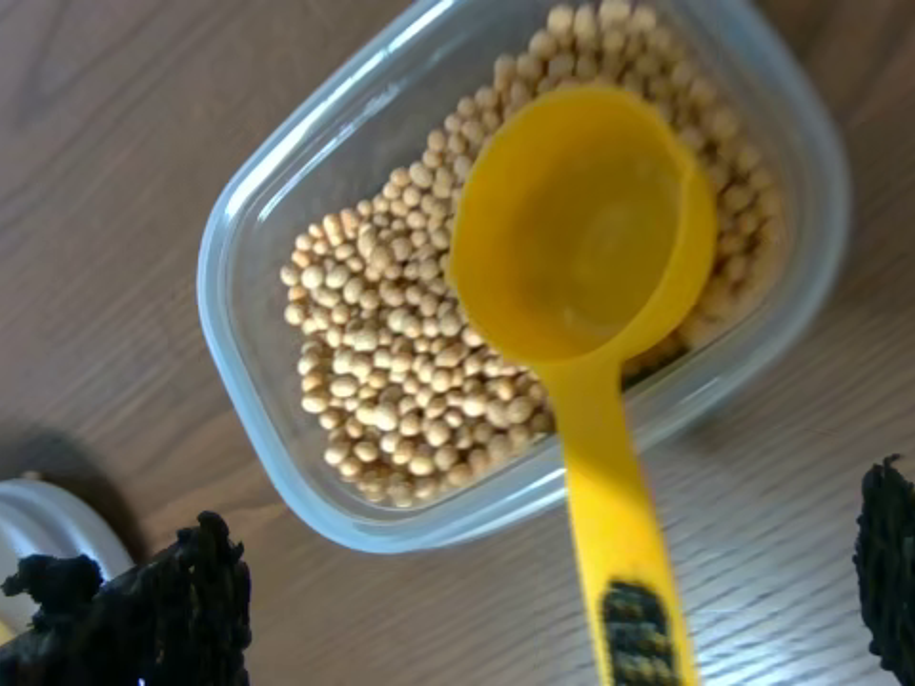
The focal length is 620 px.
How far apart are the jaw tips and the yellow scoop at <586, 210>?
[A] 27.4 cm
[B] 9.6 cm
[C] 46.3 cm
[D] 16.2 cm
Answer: B
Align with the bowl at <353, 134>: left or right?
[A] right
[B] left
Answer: B
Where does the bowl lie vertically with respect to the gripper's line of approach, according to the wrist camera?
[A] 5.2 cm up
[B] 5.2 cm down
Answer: A
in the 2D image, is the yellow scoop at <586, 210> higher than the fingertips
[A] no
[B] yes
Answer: B
